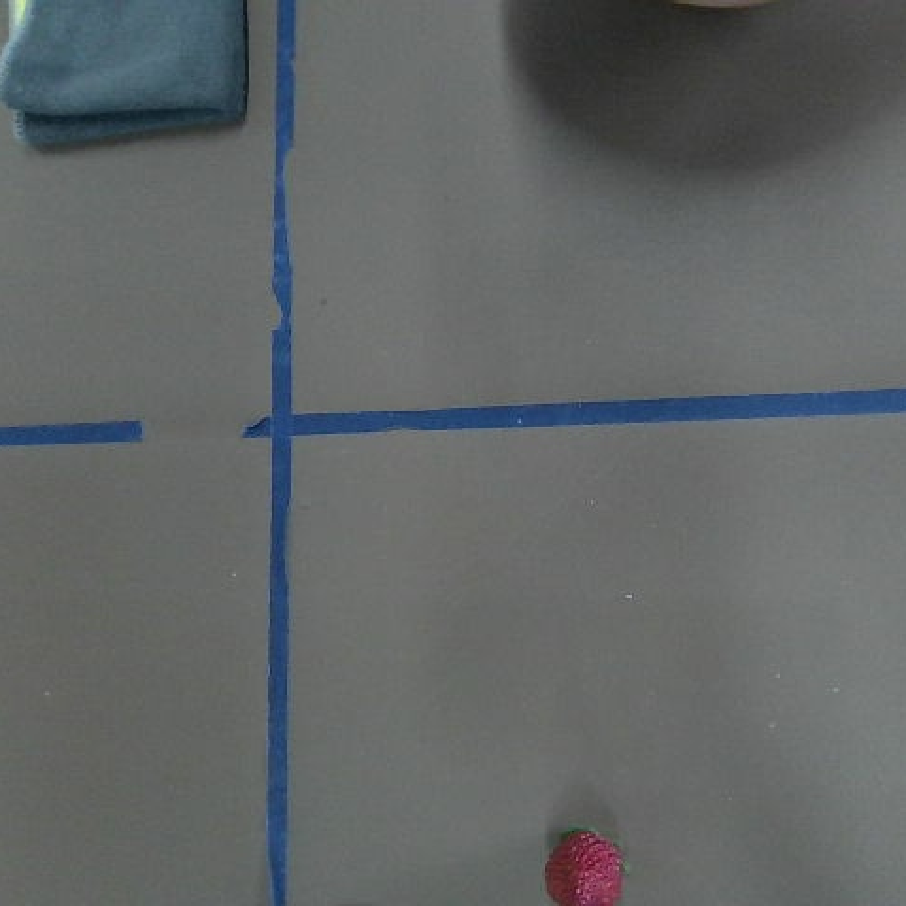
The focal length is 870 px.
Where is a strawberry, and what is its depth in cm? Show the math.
Position in the image: (587, 863)
Edge pixels: (546, 867), (621, 867)
Size in the image = 621 − 546 = 75 px
Real size ≈ 3.0 cm
Depth = focal length × real size / size in the image = 870 × 3.0 / 75 = 34.8 cm
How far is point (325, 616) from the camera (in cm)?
39.3
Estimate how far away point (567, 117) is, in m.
0.389
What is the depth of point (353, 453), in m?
0.396
